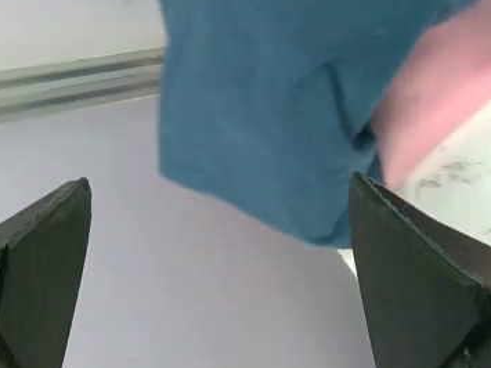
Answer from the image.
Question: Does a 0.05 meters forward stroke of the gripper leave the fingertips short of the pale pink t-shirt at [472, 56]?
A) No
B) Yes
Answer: B

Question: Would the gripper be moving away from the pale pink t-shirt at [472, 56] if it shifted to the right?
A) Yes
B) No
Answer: B

